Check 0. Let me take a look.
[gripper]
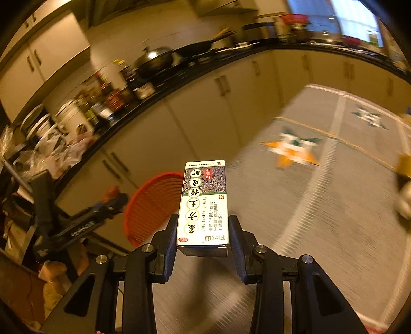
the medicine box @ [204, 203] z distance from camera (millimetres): 111
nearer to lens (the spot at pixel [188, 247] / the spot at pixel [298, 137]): spot at pixel [188, 247]
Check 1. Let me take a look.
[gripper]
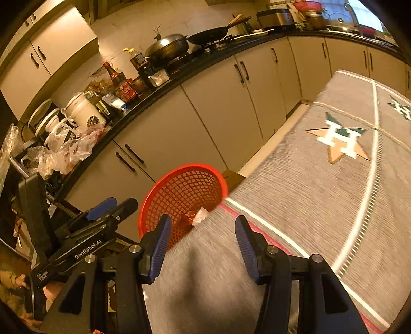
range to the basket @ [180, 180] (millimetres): 386
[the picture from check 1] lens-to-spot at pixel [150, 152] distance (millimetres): 713
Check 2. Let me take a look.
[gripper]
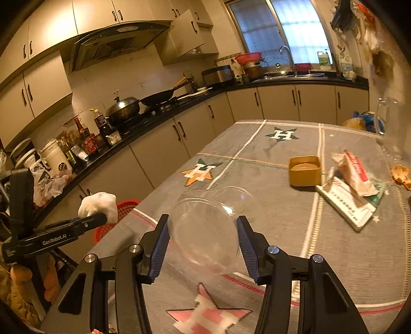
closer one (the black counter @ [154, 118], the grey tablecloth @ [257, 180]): grey tablecloth
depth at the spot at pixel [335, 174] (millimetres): 230
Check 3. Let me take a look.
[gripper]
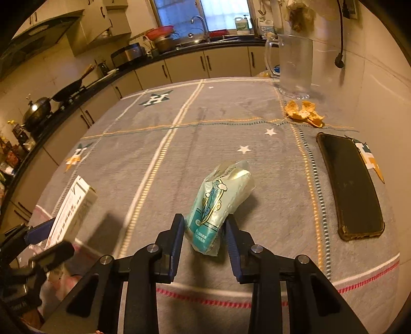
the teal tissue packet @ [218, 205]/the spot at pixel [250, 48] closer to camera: teal tissue packet @ [218, 205]
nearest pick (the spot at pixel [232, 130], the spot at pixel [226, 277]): spot at pixel [226, 277]
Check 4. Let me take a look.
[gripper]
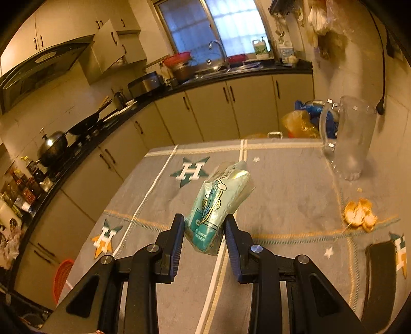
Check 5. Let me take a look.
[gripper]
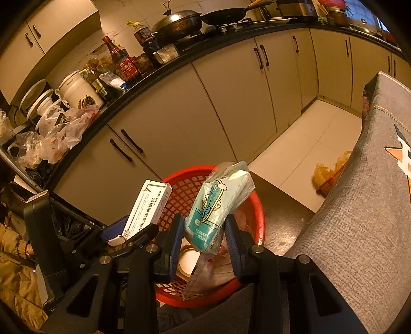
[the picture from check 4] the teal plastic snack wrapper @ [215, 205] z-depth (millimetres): 115
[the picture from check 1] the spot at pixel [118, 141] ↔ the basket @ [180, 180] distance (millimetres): 412
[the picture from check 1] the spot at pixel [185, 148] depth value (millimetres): 811
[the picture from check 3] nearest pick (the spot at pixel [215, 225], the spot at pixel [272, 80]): spot at pixel [215, 225]
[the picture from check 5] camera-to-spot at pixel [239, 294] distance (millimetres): 86
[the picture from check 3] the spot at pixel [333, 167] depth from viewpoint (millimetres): 150
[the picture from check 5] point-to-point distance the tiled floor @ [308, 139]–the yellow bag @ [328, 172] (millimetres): 402
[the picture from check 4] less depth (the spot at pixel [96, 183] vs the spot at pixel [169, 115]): spot at pixel [96, 183]
